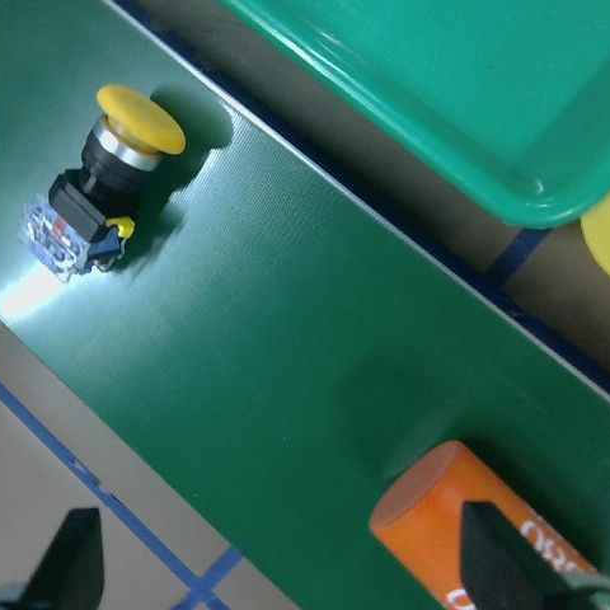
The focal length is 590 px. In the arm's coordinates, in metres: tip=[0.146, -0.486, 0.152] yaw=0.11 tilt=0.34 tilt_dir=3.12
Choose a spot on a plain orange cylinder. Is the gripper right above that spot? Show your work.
Plain orange cylinder: pixel (416, 517)
Spot straight below the gripper: (335, 428)
Error right in the picture ≈ 0.033 m
Error up in the picture ≈ -0.022 m
Picture right, in the arm's axes = (cos(yaw), sin(yaw)) = (cos(0.11), sin(0.11)) = (0.994, 0.110)
Picture up, in the arm's axes = (-sin(yaw), cos(yaw)) = (-0.110, 0.994)
Move = error right · picture right + error up · picture up = 0.033 · (0.994, 0.110) + (-0.022) · (-0.110, 0.994) = (0.035, -0.018) m
New position = tip + move = (0.146, -0.486) + (0.035, -0.018) = (0.181, -0.504) m
Length of the move = √(0.035² + (-0.018)²) = 0.039 m
Lined up (within 0.02 m)? 0.039 ≥ 0.02, so no
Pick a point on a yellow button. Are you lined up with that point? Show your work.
Yellow button: pixel (127, 108)
Spot straight below the gripper: (335, 428)
Error right in the picture ≈ -0.071 m
Error up in the picture ≈ 0.130 m
Picture right, in the arm's axes = (cos(yaw), sin(yaw)) = (cos(0.11), sin(0.11)) = (0.994, 0.110)
Picture up, in the arm's axes = (-sin(yaw), cos(yaw)) = (-0.110, 0.994)
Move = error right · picture right + error up · picture up = -0.071 · (0.994, 0.110) + 0.130 · (-0.110, 0.994) = (-0.085, 0.121) m
New position = tip + move = (0.146, -0.486) + (-0.085, 0.121) = (0.061, -0.365) m
Length of the move = √((-0.085)² + 0.121²) = 0.148 m
Lined up (within 0.02 m)? 0.148 ≥ 0.02, so no
